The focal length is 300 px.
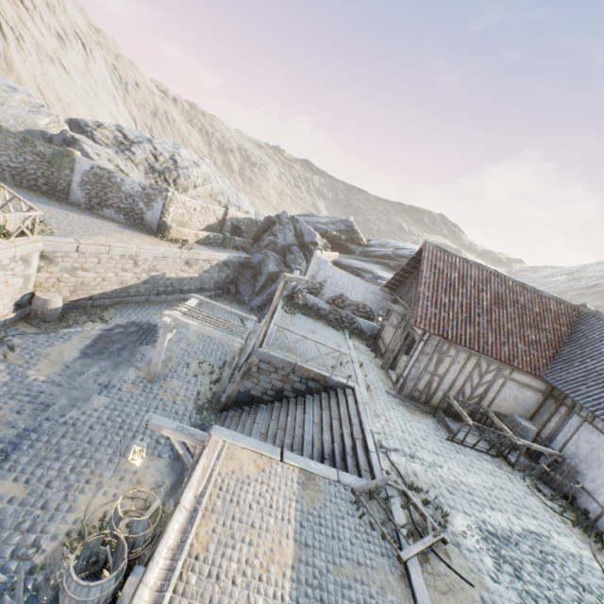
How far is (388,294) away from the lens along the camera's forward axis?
17281mm

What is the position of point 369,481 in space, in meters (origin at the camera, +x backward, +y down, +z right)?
(-6.92, 4.12, 1.55)

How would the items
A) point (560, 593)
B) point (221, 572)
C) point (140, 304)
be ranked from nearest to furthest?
point (221, 572) → point (560, 593) → point (140, 304)

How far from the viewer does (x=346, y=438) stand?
8.95 meters

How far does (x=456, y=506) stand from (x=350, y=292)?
38.2 feet

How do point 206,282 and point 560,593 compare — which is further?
point 206,282

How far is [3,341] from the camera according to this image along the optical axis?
36.8 feet

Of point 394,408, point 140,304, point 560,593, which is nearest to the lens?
point 560,593

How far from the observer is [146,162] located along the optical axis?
2645 cm

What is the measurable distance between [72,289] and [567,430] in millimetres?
21441

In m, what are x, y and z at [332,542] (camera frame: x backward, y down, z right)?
(-5.49, 4.37, 0.56)

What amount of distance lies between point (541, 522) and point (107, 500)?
11595 mm

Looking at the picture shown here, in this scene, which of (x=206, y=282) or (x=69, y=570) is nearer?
(x=69, y=570)

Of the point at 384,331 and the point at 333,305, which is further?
the point at 333,305

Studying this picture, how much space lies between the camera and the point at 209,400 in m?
12.5

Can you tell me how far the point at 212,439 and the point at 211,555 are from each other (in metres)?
2.23

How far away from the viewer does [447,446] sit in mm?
10047

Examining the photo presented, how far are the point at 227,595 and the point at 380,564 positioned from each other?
2834 mm

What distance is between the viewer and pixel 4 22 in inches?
1492

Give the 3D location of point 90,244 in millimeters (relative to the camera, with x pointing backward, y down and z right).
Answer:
(-14227, -2690, -9981)

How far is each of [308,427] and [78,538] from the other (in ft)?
20.1

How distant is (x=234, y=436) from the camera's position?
6871 millimetres

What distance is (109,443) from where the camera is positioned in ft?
30.0
